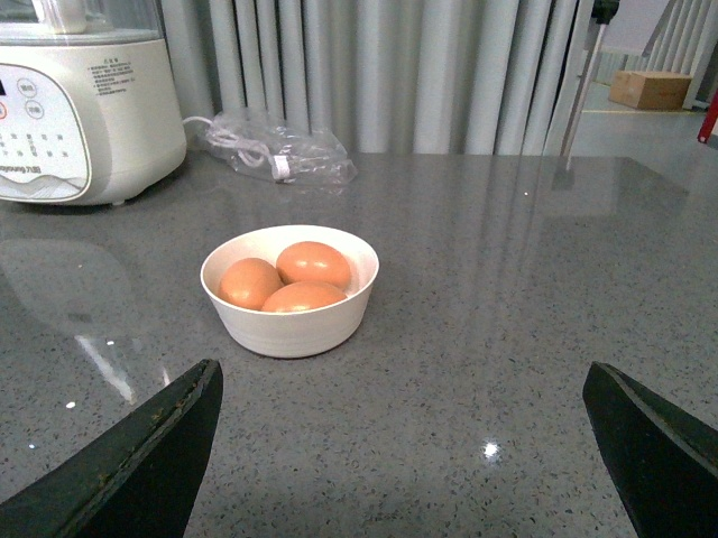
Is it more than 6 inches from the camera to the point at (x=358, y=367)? yes
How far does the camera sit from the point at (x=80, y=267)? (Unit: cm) 39.4 centimeters
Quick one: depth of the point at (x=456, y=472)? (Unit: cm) 22.1 centimeters
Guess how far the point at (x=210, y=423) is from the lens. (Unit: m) 0.093 meters
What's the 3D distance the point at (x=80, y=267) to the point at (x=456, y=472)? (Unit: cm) 35.9 centimeters
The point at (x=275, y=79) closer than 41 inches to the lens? yes
